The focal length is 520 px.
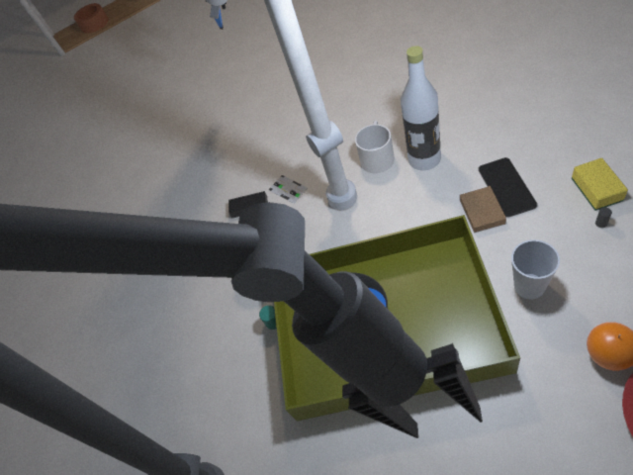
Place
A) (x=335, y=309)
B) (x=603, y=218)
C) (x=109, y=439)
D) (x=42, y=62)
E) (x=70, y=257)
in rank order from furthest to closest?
(x=42, y=62) → (x=603, y=218) → (x=109, y=439) → (x=335, y=309) → (x=70, y=257)

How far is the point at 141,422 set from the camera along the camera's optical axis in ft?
3.36

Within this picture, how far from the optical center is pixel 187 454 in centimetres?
83.4

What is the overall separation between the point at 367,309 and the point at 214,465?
0.64 meters

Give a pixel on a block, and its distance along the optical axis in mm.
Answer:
(245, 202), 1248 mm

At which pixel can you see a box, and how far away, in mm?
(482,209), 1087 mm

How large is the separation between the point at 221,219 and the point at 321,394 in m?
0.51

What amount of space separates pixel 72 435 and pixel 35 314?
31.89 inches

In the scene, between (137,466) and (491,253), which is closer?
(137,466)

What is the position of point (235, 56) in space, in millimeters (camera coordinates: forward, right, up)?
(1615, -249, 557)

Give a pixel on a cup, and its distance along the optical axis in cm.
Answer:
(534,265), 98.0 cm

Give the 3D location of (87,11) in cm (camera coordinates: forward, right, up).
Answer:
(191.1, -83.6, 82.5)

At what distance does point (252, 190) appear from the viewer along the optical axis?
50.91 inches

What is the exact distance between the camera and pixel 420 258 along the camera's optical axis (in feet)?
3.53

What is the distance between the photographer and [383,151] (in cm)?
117.8

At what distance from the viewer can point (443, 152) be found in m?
1.22

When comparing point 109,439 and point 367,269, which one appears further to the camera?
point 367,269

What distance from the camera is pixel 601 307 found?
94.1cm

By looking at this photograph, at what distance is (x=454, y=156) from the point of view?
1.21 m

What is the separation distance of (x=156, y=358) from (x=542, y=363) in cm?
75.1

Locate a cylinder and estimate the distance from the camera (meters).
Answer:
[268,317], 1.038 meters
